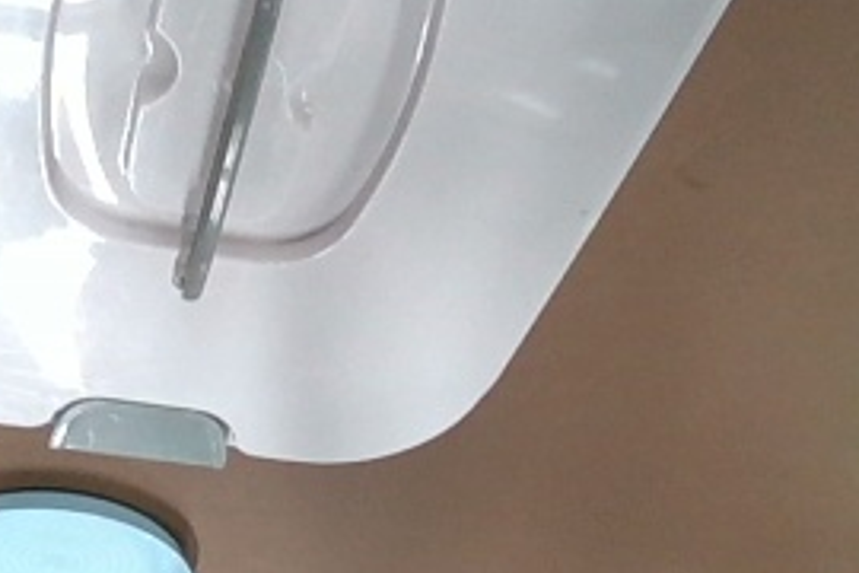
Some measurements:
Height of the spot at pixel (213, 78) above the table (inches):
5.9
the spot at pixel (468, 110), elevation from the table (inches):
5.8
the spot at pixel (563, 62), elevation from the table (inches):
5.9
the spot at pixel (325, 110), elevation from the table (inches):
5.9
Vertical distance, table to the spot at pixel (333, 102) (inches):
5.9
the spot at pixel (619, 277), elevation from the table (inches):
0.0
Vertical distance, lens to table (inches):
16.7
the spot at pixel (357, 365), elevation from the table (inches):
6.0
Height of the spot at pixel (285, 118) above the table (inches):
5.9
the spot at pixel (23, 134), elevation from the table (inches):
5.9
